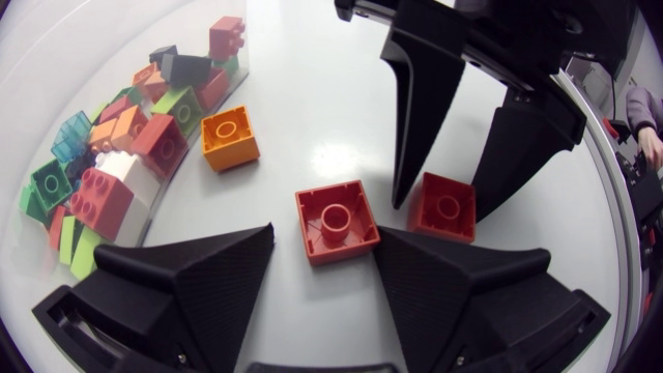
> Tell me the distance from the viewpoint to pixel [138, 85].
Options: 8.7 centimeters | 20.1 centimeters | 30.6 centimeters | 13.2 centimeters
8.7 centimeters
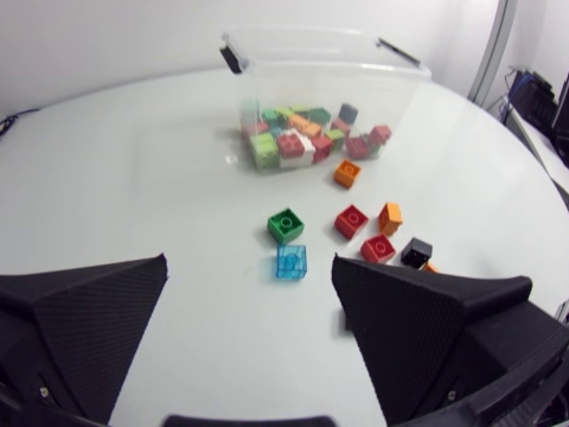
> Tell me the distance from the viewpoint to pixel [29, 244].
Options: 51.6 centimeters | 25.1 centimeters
25.1 centimeters
